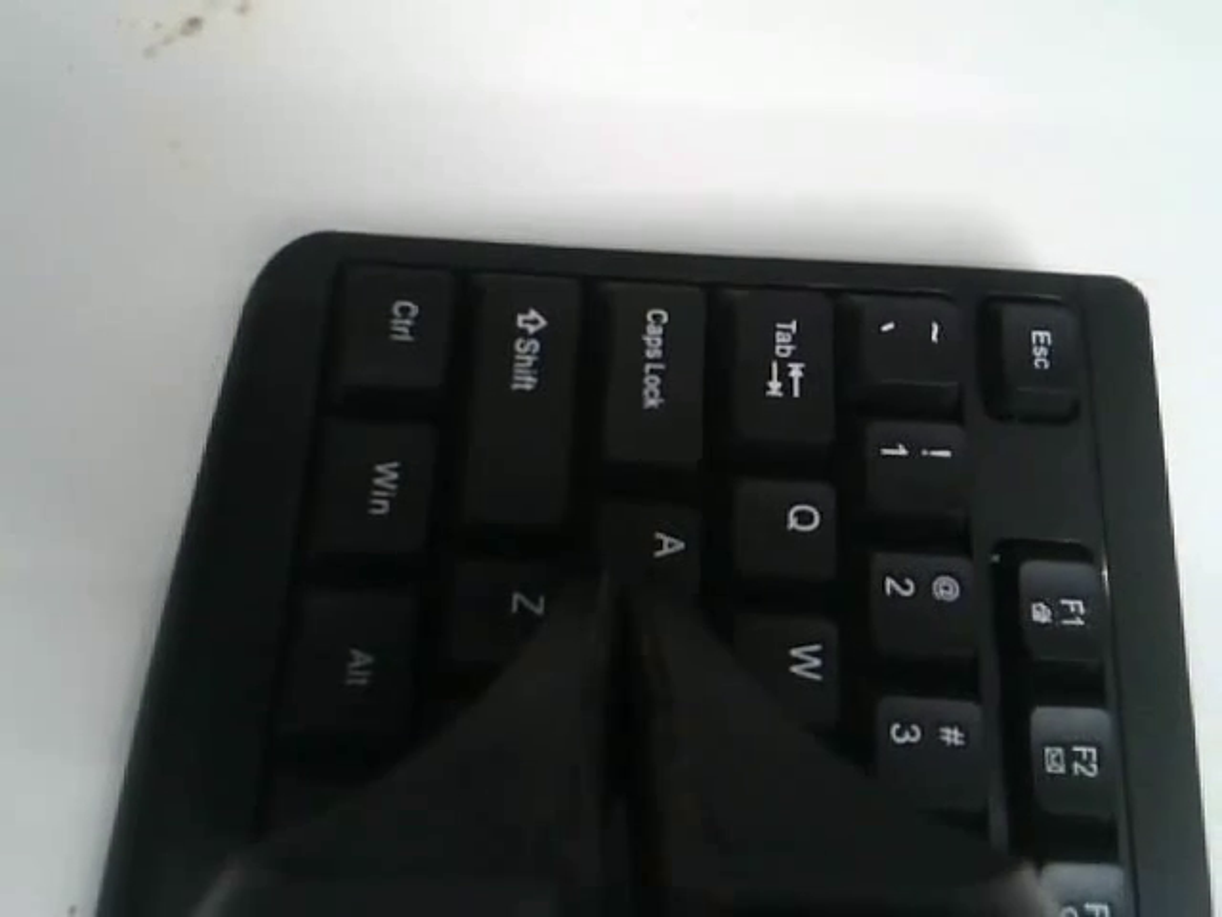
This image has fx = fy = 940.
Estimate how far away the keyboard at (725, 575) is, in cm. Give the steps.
Actual span ≈ 14.1 cm
Opposite edges: (174, 575), (1175, 575)
Apparent span = 1175 - 174 = 1001 px
Depth = focal length × actual span / apparent span = 940 × 14.1 / 1001 = 13.2 cm
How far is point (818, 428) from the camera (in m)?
0.135
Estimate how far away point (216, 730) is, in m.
0.125
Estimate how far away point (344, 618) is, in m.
0.126
